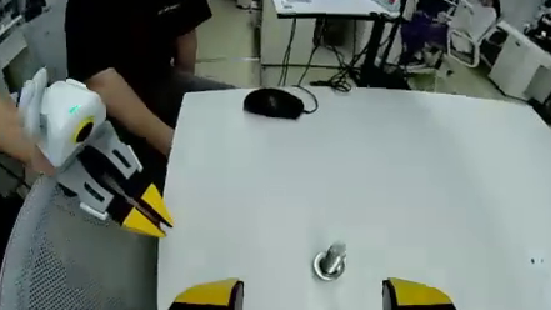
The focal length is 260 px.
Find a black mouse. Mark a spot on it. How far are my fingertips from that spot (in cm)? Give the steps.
Where the fingertips would meet: at (323, 274), depth: about 12.8 cm
Black mouse: at (265, 101), depth: about 47.8 cm
Forward = object depth - fingertip depth = 47.8 - 12.8 = 35.0 cm
Right of the fingertips: about -7.9 cm
Down from the fingertips: about -17.5 cm
Distance = sqrt(forward^2 + right^2 + down^2) = sqrt(35.0^2 + (-7.9)^2 + (-17.5)^2) = 39.9 cm
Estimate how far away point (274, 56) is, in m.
2.19
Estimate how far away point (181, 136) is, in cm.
43.0
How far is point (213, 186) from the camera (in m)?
0.37
